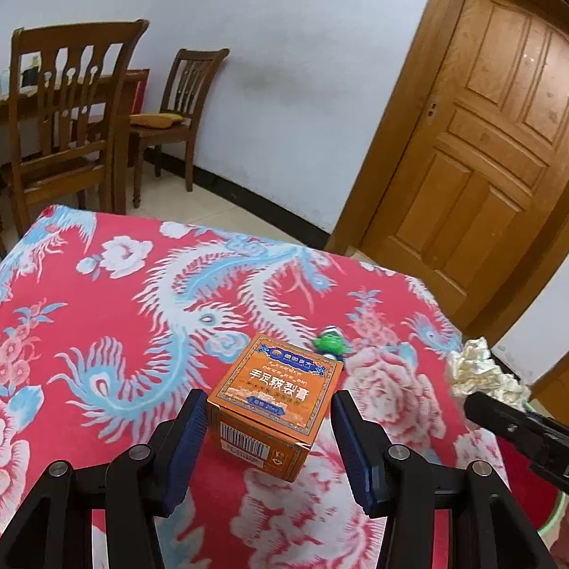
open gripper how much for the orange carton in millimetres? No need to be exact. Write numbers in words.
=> forty-three millimetres
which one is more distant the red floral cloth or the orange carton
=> the red floral cloth
